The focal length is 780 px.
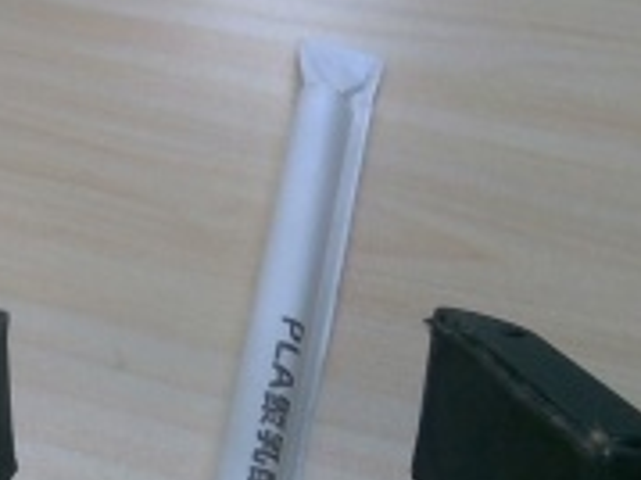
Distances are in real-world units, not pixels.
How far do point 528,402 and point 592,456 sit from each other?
1.0 centimetres

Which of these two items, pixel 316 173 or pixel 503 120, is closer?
pixel 316 173

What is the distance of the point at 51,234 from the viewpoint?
0.623 ft

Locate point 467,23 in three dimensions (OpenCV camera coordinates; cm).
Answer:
(4.0, -6.3, 24.8)

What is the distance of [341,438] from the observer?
6.80 inches

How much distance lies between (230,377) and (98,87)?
3.78 inches

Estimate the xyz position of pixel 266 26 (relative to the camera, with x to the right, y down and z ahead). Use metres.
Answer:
(-0.017, -0.063, 0.239)

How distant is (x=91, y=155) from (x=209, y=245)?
4.3 centimetres

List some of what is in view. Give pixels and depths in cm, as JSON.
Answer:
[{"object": "wrapped straw", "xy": [281, 417], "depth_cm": 16.3}]

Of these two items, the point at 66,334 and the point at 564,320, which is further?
the point at 564,320

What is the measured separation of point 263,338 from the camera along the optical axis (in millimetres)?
172

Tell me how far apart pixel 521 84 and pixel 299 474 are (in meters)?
0.131

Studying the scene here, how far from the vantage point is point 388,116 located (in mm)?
225

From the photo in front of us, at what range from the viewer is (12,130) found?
0.206 metres

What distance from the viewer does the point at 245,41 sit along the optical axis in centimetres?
23.4

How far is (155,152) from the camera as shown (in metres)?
0.208

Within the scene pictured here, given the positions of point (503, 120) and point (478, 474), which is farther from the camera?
point (503, 120)

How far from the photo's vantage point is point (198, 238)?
0.641 feet
